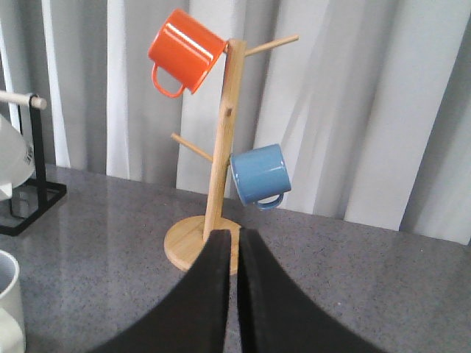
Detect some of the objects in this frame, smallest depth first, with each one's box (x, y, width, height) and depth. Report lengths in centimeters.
orange mug: [148, 9, 79, 89]; 40.6 cm
blue mug: [230, 144, 61, 66]; 46.3 cm
wooden mug tree: [164, 35, 135, 239]; 52.9 cm
white curtain: [0, 0, 471, 244]; 58.4 cm
black metal rack: [0, 93, 67, 143]; 59.6 cm

